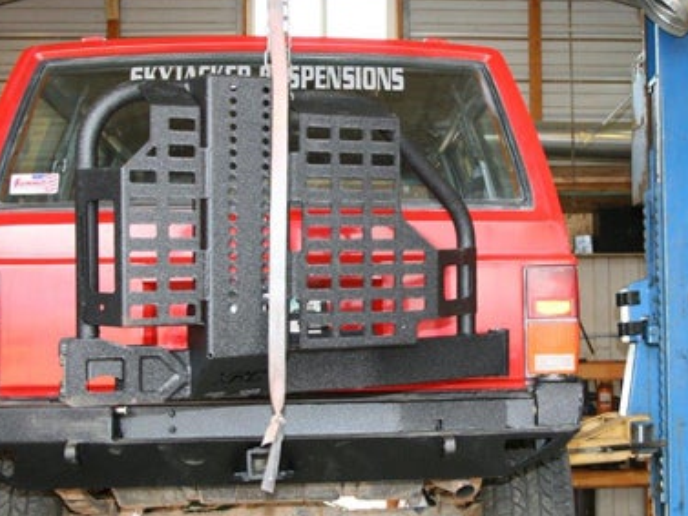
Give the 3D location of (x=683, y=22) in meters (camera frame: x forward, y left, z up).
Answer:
(4.69, -1.42, 0.99)

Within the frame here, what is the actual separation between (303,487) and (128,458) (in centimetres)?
59

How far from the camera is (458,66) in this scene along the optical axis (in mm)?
3825

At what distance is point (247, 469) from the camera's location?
308 centimetres

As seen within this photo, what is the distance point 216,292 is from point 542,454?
44.3 inches

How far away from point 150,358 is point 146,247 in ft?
0.97

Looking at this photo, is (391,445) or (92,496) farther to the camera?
(92,496)

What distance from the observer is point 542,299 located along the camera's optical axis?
11.2 ft

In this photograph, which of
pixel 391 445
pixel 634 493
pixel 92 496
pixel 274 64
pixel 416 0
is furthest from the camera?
pixel 416 0

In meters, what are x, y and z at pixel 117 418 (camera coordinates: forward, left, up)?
(3.07, 0.60, -0.43)

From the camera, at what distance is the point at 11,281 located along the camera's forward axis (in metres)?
3.39

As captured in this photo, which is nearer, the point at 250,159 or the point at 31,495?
the point at 250,159

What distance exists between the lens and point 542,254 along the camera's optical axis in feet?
11.3

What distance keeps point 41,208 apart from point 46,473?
0.81m

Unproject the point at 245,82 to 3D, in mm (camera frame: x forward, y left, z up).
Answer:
(2812, 240, 428)

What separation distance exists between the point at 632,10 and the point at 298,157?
11.3 meters

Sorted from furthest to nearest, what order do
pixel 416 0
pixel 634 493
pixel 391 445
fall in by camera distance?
1. pixel 416 0
2. pixel 634 493
3. pixel 391 445

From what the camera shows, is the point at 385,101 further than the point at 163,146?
Yes

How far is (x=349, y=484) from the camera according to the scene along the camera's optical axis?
349cm

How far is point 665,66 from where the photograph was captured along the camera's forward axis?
4855 millimetres

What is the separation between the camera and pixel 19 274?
3384 mm

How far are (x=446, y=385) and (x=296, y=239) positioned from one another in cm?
66

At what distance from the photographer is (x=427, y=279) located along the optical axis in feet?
9.74
